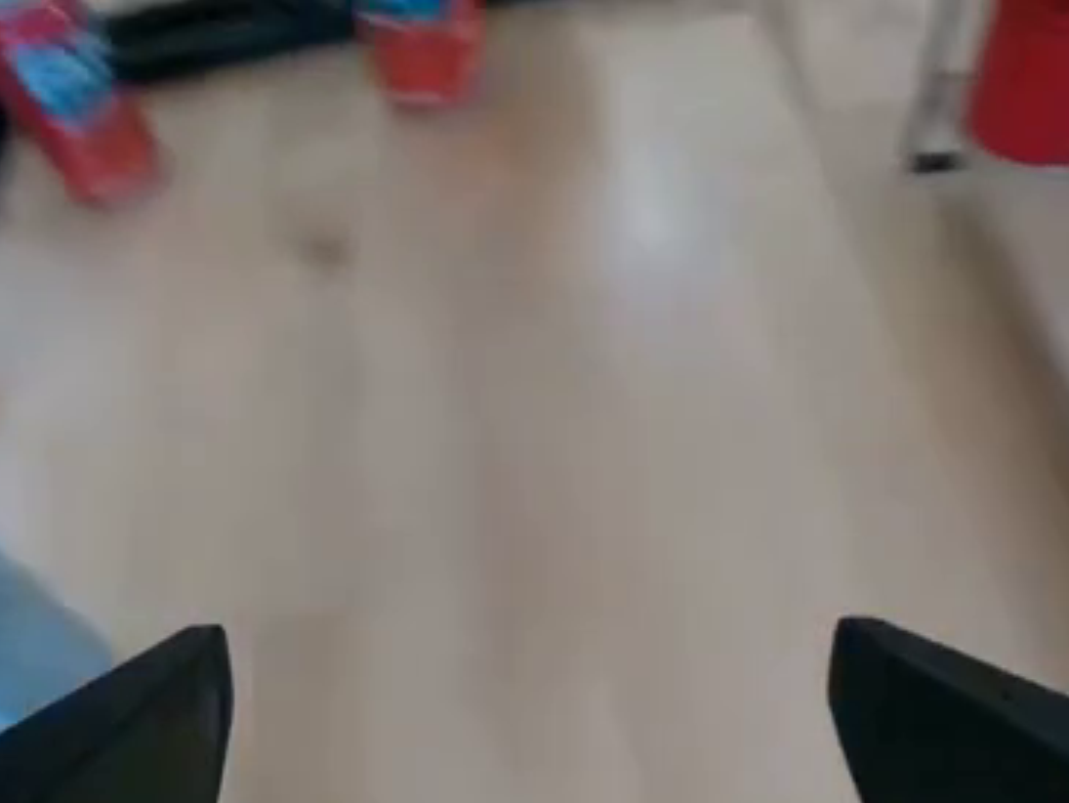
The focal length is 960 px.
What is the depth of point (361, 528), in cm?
40.6
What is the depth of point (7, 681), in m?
0.258
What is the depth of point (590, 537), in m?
0.381
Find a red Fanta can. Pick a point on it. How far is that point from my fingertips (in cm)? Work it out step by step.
Where the fingertips would meet: pixel (528, 692), depth ~ 10.9 cm
Red Fanta can: pixel (33, 42), depth ~ 48.1 cm
Forward = object depth - fingertip depth = 48.1 - 10.9 = 37.2 cm
Right of the fingertips ~ -21.5 cm
Down from the fingertips ~ -26.6 cm
Straight-line distance = sqrt(forward**2 + right**2 + down**2) = sqrt(37.2**2 + (-21.5)**2 + (-26.6)**2) = 50.5 cm
